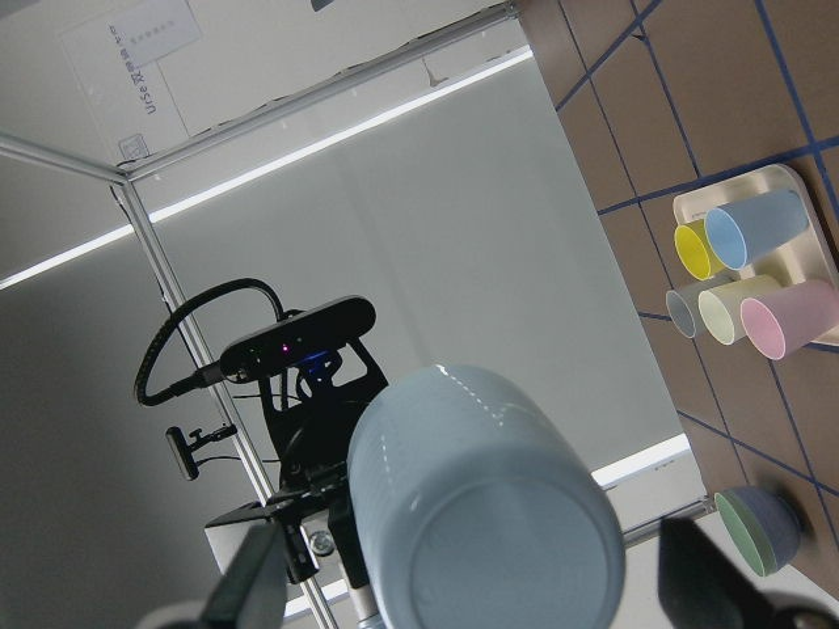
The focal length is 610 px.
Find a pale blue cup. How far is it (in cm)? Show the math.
Location: (750, 228)
Opposite edges: (744, 200), (770, 251)
Apparent size = √((770 - 744)² + (251 - 200)²) = 57 px
Physical size ≈ 6.3 cm
Distance = focal length × physical size / apparent size = 610 × 6.3 / 57 = 67.4 cm
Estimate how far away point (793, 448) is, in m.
0.921
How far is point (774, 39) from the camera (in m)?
0.610
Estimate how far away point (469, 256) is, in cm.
237.8
